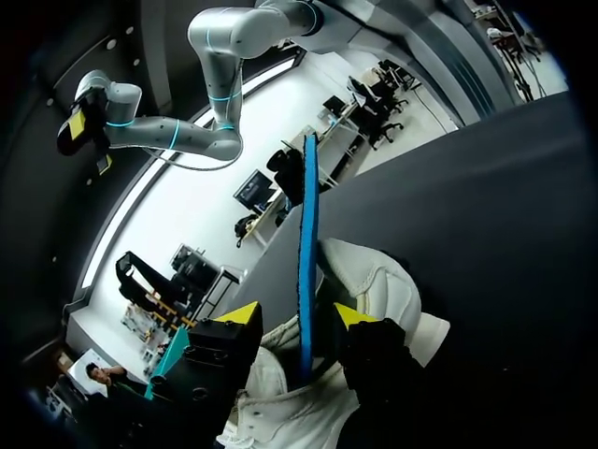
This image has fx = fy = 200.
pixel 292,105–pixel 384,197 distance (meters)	4.09
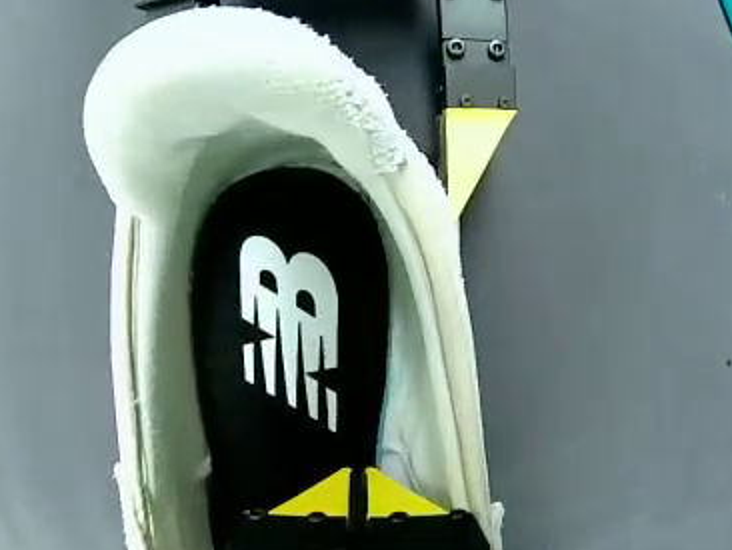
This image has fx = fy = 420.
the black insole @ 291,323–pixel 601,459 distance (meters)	0.14
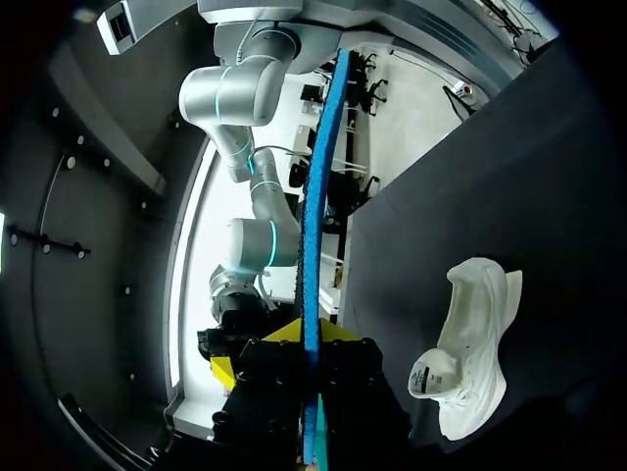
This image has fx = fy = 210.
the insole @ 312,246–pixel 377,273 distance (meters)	0.61
